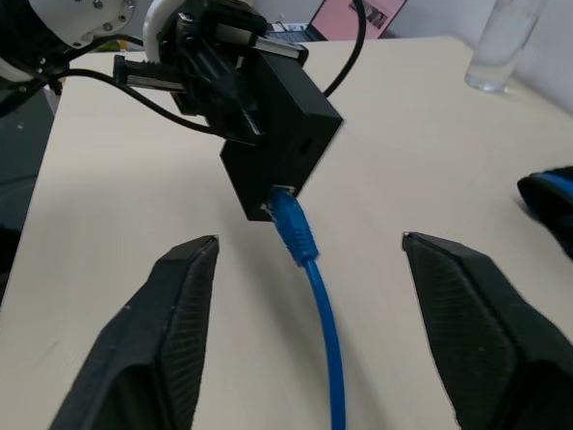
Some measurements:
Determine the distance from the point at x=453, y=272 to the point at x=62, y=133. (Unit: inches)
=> Approximately 20.3 in.
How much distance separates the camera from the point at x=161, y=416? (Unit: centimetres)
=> It's about 6.3 cm away.
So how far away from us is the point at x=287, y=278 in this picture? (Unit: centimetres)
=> Close to 33.6 cm.
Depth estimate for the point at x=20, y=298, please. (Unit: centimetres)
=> I'd estimate 30.8 cm.
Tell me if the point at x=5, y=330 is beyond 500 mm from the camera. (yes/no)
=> no
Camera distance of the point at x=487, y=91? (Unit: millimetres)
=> That's 615 mm.
